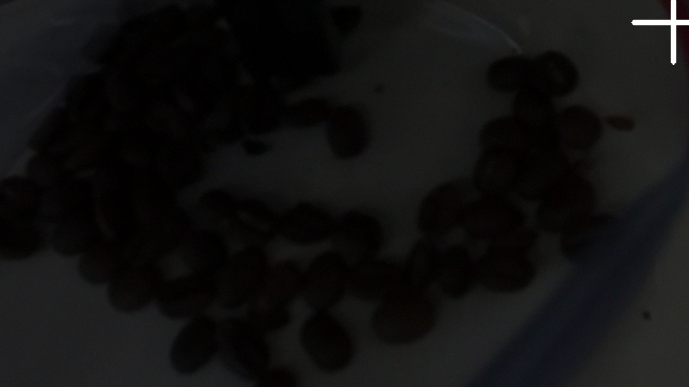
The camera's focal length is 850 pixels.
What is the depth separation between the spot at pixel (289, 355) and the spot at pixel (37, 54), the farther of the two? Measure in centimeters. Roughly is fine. Roughly 5 cm.
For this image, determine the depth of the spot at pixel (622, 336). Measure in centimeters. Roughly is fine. Roughly 14 cm.
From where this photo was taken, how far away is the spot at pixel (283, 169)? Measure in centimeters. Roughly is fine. Roughly 17 cm.
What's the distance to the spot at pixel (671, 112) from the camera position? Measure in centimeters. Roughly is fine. Roughly 15 cm.
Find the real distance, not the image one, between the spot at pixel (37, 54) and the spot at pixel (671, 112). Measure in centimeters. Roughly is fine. Roughly 14 cm.
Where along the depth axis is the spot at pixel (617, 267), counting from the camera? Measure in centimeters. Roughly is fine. Roughly 14 cm.
